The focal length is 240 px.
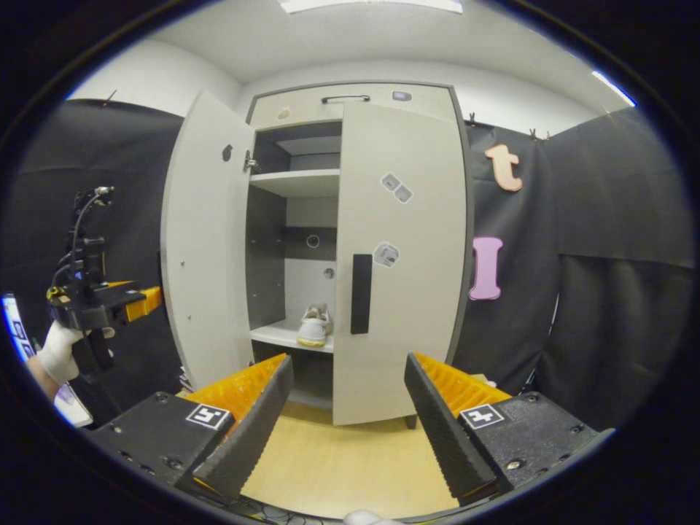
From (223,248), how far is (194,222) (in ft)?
0.368

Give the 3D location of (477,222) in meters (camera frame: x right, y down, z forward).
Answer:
(0.579, -0.210, 0.932)

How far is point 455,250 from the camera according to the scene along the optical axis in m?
0.419

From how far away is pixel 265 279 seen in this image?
656 mm

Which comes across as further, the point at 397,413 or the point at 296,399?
the point at 296,399

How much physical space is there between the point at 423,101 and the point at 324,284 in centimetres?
70.2

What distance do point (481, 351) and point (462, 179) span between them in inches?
38.97

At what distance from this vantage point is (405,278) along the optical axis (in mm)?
412

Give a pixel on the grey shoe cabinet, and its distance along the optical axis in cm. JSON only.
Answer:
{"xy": [350, 98], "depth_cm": 43.8}

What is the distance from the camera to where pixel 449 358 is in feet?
1.475

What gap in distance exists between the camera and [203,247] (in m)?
0.355

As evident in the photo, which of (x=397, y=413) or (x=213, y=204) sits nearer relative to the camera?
(x=213, y=204)

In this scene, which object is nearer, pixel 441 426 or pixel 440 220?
pixel 441 426

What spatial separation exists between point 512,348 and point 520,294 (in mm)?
326

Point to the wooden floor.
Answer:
(343, 467)

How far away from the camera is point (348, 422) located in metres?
0.440

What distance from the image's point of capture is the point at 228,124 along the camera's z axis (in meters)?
0.347

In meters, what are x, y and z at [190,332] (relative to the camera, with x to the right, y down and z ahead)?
(-0.273, 0.134, 0.316)

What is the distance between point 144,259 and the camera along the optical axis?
0.590 metres
